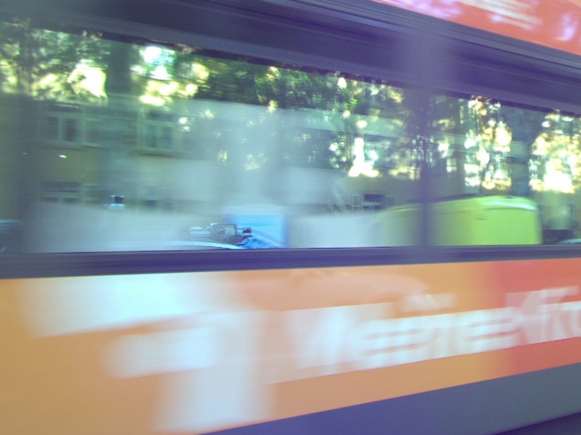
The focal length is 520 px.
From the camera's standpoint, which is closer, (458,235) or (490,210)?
(458,235)

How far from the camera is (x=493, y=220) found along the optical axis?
3.12 m

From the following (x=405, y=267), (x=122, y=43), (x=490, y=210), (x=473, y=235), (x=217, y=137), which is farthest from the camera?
(x=490, y=210)

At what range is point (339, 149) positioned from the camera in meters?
2.46

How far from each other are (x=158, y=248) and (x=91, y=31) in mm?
834

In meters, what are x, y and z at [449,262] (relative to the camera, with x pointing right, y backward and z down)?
(0.87, -2.76, 0.23)

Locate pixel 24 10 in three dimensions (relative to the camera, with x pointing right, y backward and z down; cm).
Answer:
(-95, -206, -72)

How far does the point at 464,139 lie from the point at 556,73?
39.5 inches

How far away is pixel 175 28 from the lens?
2.25 m

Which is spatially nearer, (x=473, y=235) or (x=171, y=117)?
(x=171, y=117)

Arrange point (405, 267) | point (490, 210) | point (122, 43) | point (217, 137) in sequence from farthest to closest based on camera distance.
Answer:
point (490, 210) → point (405, 267) → point (217, 137) → point (122, 43)

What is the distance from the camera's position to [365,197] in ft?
8.62

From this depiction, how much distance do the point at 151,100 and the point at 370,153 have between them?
0.99 m

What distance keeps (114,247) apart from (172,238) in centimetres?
22

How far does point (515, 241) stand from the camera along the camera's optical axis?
9.49 ft

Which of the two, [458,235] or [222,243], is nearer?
[222,243]

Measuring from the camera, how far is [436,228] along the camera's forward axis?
8.95 feet

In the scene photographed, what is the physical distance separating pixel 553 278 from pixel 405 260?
115 cm

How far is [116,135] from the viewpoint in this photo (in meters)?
2.11

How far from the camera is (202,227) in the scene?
2284 mm

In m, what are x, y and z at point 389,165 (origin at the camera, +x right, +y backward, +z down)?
(0.53, -2.73, -0.27)

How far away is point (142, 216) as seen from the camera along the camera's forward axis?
7.24 feet

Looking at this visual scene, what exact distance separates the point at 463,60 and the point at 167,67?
1.64 m
